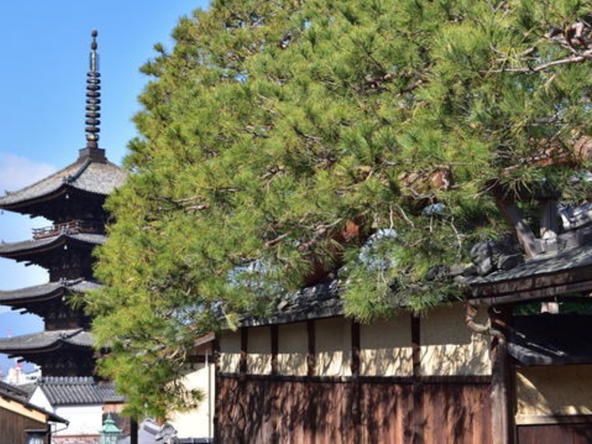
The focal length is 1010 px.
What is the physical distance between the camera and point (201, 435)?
20068 mm

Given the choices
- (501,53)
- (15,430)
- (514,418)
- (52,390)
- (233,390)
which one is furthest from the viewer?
(52,390)

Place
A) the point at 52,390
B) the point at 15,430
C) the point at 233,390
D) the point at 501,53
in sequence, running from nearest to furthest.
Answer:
the point at 501,53 → the point at 233,390 → the point at 15,430 → the point at 52,390

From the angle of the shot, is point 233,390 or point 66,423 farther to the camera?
point 66,423

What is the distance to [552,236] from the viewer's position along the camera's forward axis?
974 centimetres

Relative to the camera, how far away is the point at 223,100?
37.7ft

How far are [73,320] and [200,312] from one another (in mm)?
29942

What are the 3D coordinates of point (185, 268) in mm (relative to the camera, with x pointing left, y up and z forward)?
(1334, -567, 12185)

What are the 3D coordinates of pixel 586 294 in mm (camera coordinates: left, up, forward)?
(-2872, -720, 10107)

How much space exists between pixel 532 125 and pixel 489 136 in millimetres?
372

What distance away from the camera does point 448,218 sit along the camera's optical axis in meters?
9.95

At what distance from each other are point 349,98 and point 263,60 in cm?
225

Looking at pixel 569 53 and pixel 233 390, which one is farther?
pixel 233 390

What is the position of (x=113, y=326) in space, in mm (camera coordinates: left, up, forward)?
(2298, -1321, 12641)

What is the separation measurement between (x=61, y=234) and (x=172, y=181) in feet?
93.6

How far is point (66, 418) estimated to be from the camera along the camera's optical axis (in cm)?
4071

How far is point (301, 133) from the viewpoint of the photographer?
31.9 ft

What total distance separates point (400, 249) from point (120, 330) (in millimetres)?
4469

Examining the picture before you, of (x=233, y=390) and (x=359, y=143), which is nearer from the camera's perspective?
(x=359, y=143)

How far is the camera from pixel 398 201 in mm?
9143

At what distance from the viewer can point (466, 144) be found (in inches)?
322

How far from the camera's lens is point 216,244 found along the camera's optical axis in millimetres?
11334

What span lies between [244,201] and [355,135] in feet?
7.20
